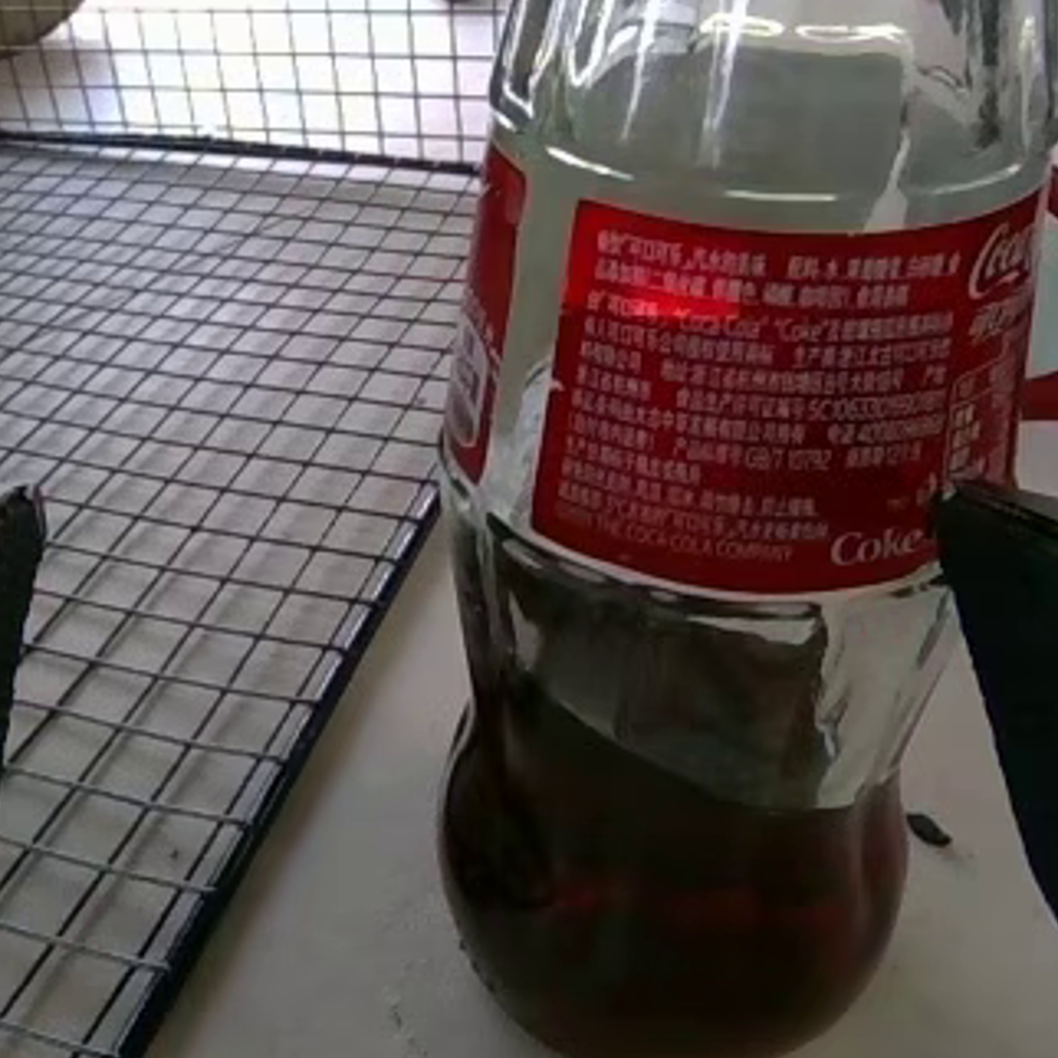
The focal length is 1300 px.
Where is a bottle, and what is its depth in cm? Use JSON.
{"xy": [780, 80], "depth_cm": 10.3}
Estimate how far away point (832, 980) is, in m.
0.15
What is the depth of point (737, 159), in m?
0.10
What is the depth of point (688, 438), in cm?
11.2
